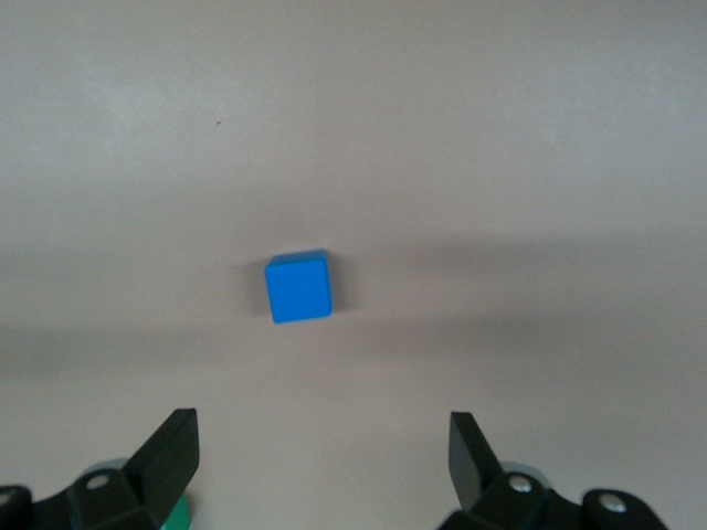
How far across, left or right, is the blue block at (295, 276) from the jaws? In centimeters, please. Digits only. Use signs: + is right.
-3.7
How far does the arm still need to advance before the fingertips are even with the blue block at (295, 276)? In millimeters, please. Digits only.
189
